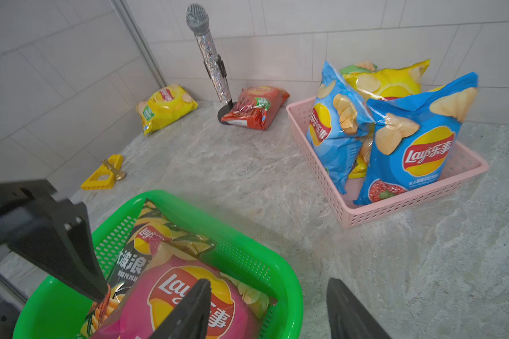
Input: Does the green basket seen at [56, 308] lie closer than 0.2 m to the tips of the claw?
Options: Yes | No
Output: No
